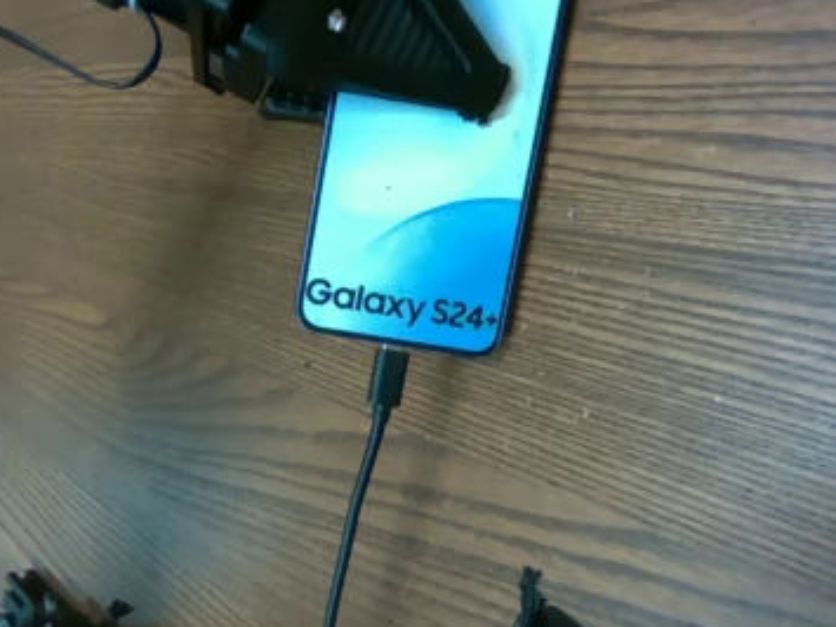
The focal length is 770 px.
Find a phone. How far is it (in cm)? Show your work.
Location: (425, 203)
Edge pixels: (331, 114), (537, 153)
Apparent size = √((537 − 331)² + (153 − 114)²) = 210 px
Real size ≈ 7.9 cm
Distance from the camera = focal length × real size ÷ apparent size = 770 × 7.9 ÷ 210 = 29.0 cm
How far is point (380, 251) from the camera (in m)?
0.294
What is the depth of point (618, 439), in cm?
25.2
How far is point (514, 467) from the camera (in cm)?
28.0
